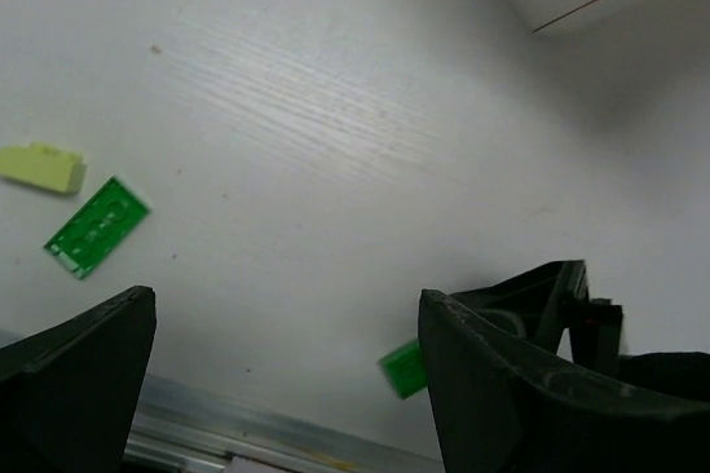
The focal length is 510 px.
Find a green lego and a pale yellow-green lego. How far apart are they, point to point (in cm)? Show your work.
Green lego: at (109, 216), depth ~ 32.5 cm
Pale yellow-green lego: at (40, 164), depth ~ 29.5 cm
Offset across the image ~ 4.1 cm
Depth offset = 32.5 - 29.5 = 3.0 cm
Distance = sqrt(offset across the image**2 + depth offset**2) = sqrt(4.1**2 + 3.0**2) = 5.1 cm
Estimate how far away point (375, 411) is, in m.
0.377
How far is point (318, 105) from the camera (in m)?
0.348
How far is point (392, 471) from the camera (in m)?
0.388
